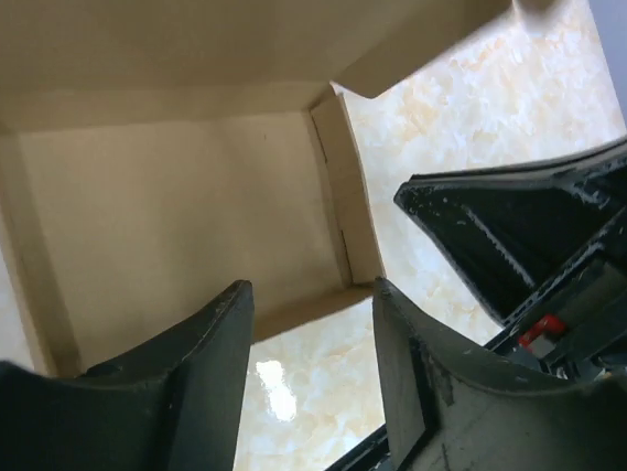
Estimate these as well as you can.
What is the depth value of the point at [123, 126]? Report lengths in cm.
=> approx. 24.0cm
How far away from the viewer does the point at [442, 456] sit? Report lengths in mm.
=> approx. 70mm
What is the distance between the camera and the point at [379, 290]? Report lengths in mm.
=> approx. 136mm
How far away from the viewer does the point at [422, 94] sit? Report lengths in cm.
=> approx. 37.5cm
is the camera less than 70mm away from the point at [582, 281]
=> nope
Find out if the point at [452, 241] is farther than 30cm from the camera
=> nope
